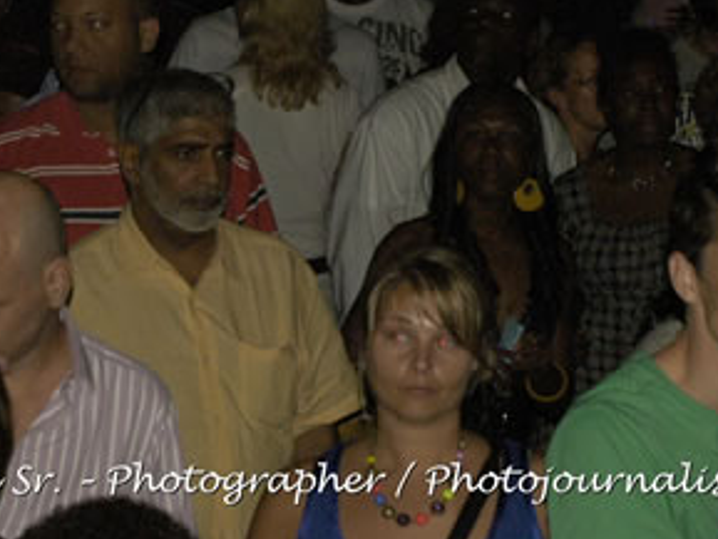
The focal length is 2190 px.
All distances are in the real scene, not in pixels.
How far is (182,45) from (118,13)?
6.09ft

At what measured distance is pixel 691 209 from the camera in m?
3.87

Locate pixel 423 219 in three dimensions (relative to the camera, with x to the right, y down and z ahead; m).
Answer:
(0.18, -0.14, 6.32)

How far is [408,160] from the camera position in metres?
6.99

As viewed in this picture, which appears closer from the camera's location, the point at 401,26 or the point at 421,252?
the point at 421,252

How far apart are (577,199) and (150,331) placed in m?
2.05

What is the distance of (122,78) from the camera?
6.23 m

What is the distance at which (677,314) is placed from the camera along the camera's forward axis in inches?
194

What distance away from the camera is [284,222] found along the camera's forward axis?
296 inches

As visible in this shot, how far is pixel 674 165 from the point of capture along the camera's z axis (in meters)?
7.00

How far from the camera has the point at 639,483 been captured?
3.66 metres

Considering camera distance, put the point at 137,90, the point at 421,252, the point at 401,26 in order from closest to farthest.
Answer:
the point at 421,252
the point at 137,90
the point at 401,26

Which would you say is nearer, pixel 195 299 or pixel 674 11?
pixel 195 299

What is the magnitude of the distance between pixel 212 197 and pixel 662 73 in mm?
2527

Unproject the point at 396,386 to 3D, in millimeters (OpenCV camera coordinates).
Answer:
(71, 227, 4312)

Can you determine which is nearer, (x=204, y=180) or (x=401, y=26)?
(x=204, y=180)

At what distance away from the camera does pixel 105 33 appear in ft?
20.4

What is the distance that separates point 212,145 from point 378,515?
54.6 inches

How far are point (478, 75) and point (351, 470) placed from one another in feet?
10.7

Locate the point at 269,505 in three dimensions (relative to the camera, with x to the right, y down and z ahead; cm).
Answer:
(-17, 45, 422)

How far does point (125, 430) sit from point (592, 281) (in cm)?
245

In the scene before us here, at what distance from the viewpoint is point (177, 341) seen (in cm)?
509

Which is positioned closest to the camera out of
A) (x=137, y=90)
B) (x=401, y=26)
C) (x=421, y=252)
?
(x=421, y=252)
